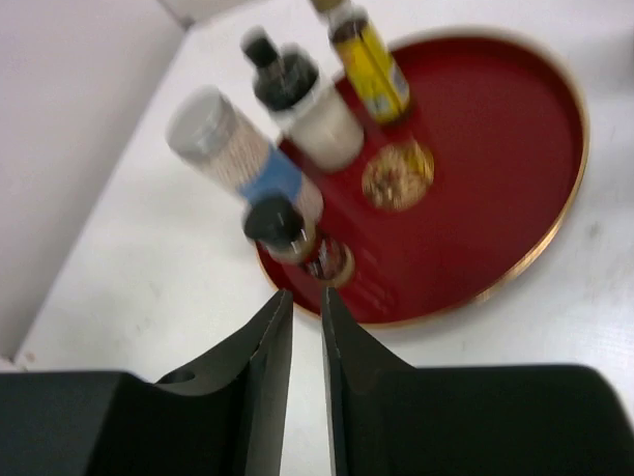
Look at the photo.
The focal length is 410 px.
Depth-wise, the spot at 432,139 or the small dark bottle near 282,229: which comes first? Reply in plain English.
The nearer to the camera, of the spot at 432,139 and the small dark bottle near 282,229, is the small dark bottle near 282,229.
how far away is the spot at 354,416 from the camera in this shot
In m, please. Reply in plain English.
From the lens, the spot at 354,416 is about 0.047 metres away.
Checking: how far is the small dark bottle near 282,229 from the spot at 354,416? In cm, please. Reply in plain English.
The estimated distance from the spot at 354,416 to the small dark bottle near 282,229 is 24.1 centimetres.
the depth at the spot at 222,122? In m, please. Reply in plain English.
The depth of the spot at 222,122 is 0.305 metres.
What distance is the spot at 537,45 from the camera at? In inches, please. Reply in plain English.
In this image, the depth of the spot at 537,45 is roughly 14.2 inches.
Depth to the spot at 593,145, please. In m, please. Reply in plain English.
Measured from the camera, the spot at 593,145 is 0.297 metres away.
